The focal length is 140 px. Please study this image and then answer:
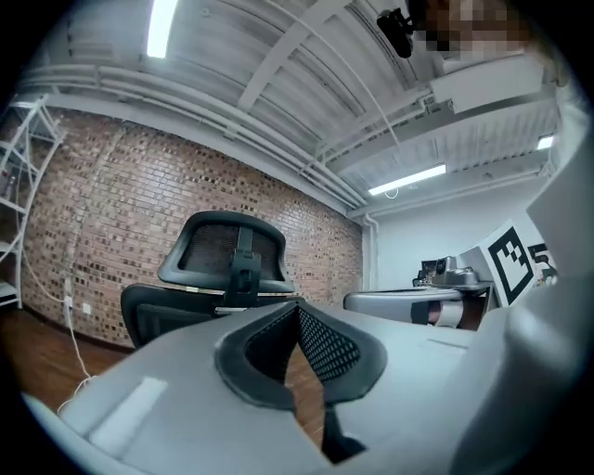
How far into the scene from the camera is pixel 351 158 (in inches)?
76.08

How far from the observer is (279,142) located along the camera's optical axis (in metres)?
1.799

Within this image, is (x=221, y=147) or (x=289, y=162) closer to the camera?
(x=221, y=147)

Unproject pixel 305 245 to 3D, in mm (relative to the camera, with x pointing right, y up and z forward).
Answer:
(134, -159, 2141)

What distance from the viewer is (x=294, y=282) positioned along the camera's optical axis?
6.244 ft

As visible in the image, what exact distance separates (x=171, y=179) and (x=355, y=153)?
2421 millimetres

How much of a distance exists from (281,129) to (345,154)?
106.6 cm

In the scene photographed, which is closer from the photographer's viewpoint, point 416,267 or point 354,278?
point 416,267

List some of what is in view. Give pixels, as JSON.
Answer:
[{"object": "chair", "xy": [223, 270]}]

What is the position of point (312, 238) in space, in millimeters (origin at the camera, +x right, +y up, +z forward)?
(246, -61, 2253)

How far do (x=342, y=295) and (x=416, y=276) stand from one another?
1547mm

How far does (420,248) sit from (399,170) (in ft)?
5.116

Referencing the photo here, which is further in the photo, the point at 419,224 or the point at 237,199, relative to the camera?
the point at 419,224

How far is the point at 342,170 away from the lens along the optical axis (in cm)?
205.4

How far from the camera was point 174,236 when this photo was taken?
1.083 meters

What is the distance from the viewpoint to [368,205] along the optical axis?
274.1cm

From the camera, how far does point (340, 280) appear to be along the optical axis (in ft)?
8.507

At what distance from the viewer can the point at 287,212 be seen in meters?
2.006
